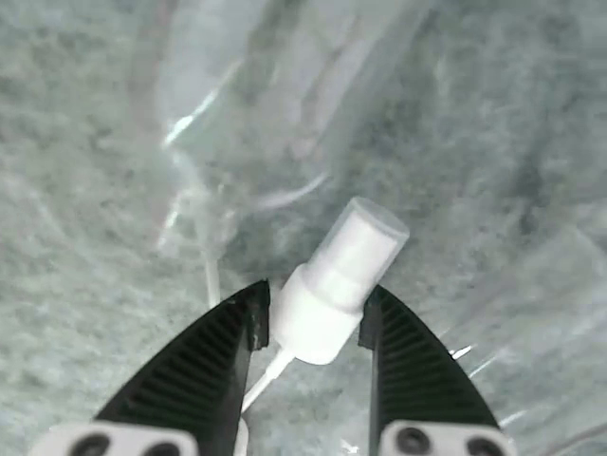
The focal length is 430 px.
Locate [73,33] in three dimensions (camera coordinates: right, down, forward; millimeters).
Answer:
(-53, -43, 95)

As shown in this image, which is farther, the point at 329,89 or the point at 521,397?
the point at 521,397

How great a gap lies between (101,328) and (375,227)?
0.091 meters

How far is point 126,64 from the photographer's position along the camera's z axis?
98mm

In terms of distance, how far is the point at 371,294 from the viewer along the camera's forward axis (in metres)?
0.120

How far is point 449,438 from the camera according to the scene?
7.4 cm

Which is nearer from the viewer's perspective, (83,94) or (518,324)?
(83,94)

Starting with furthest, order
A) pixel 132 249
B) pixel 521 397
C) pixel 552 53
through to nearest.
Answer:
pixel 521 397
pixel 132 249
pixel 552 53

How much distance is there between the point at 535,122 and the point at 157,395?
10.6cm

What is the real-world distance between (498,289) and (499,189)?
3.3 centimetres

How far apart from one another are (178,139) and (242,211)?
24mm

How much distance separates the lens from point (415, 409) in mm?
84

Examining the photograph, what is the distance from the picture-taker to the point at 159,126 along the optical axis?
0.105 m

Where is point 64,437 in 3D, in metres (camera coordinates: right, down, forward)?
(-0.041, 0.035, 0.071)

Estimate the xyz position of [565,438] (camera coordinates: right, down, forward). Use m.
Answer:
(0.097, 0.080, 0.164)

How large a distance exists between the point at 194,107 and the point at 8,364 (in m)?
0.109

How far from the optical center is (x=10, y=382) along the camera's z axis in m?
0.144

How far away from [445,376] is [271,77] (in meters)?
0.077

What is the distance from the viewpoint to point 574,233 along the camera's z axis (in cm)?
12.0

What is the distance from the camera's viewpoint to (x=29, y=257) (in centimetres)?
12.1

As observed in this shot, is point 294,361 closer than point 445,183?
No

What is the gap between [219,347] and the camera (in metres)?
0.103

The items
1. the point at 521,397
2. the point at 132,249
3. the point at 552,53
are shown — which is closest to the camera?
the point at 552,53
